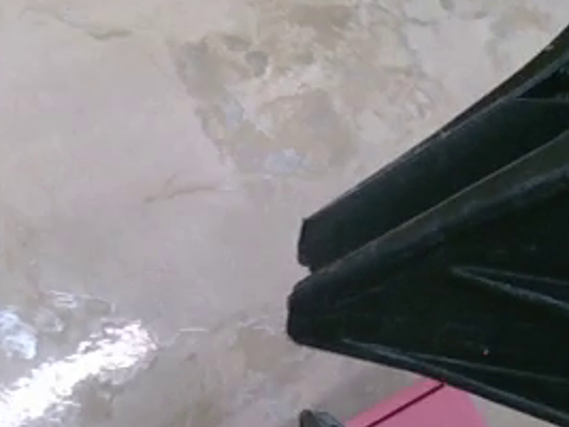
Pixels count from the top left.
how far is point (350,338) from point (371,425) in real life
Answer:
About 136 mm.
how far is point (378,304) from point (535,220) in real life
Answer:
About 33 mm.
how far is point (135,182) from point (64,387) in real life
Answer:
About 91 mm.
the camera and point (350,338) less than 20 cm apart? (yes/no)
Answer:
Yes.
